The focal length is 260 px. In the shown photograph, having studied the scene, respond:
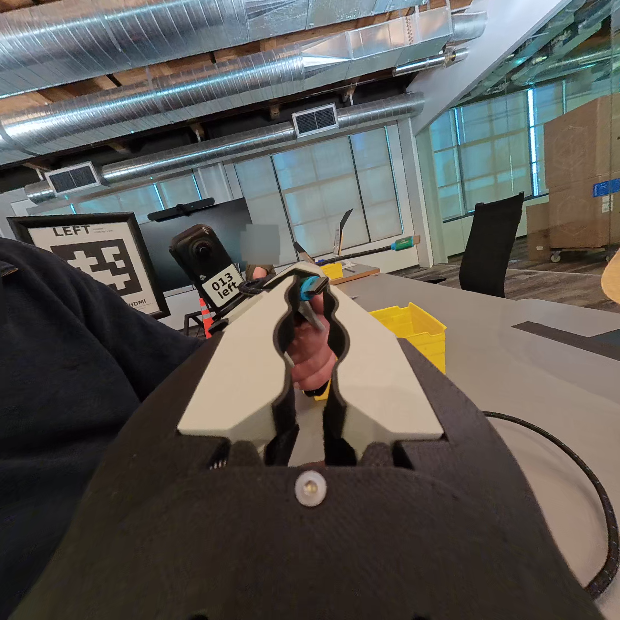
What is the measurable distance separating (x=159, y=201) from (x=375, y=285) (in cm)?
494.6

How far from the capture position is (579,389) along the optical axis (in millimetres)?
394

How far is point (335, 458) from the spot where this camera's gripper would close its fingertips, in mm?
308

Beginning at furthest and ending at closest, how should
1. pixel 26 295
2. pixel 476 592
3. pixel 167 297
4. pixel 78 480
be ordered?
pixel 167 297
pixel 26 295
pixel 78 480
pixel 476 592

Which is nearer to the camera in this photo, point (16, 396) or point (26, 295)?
point (16, 396)

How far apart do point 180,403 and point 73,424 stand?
0.306 m

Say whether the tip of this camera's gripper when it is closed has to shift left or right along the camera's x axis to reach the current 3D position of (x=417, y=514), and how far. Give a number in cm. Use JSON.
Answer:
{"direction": "right", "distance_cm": 1.9}

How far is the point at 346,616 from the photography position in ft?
0.119

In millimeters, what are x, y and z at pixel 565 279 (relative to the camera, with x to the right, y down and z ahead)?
(2706, -326, 2751)

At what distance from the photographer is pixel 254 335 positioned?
9.3cm

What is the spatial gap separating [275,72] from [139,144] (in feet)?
9.126

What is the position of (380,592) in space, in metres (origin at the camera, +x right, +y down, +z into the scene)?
(0.010, 0.042, 0.038)

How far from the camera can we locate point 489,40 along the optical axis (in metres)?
2.938

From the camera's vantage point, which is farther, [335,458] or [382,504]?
[335,458]

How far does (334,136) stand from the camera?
495.8cm

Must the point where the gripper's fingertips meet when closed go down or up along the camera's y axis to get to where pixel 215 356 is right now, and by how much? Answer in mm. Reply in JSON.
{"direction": "down", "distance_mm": 30}

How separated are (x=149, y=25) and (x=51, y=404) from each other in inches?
118.39

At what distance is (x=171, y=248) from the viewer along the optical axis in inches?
9.44

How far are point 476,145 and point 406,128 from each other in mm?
1434

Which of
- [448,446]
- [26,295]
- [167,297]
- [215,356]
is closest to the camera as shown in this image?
[448,446]

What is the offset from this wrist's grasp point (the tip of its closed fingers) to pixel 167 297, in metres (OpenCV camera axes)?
(-2.692, -0.219, 4.746)

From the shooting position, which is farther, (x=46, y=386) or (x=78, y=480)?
(x=46, y=386)

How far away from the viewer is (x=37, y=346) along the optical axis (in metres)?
0.284

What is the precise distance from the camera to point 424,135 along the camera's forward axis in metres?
4.734

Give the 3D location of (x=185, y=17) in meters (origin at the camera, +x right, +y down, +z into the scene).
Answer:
(-0.957, -2.249, 1.999)

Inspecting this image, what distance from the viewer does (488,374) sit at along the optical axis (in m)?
0.482

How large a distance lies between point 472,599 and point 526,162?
7.069 metres
